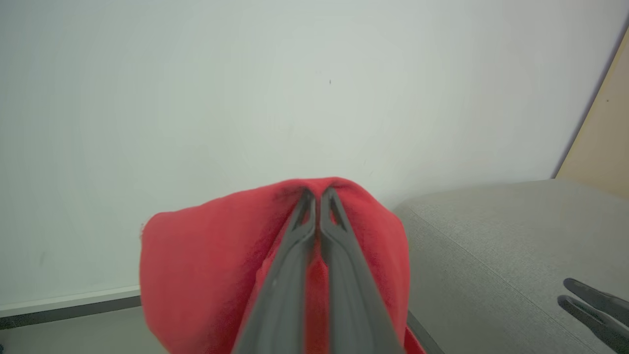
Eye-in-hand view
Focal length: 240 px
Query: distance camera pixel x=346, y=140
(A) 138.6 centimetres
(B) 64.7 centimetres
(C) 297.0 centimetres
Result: (B) 64.7 centimetres
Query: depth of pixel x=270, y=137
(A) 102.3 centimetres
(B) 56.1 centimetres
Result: (B) 56.1 centimetres
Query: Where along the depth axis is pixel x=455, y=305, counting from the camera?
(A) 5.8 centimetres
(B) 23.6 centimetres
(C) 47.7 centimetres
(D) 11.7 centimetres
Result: (C) 47.7 centimetres
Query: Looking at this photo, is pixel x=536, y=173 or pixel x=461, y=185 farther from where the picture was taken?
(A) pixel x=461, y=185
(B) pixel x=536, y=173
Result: (B) pixel x=536, y=173
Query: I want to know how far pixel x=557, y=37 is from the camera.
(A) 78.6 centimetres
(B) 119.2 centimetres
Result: (A) 78.6 centimetres
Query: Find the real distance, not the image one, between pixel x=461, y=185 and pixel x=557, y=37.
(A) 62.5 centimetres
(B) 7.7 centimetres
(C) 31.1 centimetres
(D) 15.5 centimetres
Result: (A) 62.5 centimetres
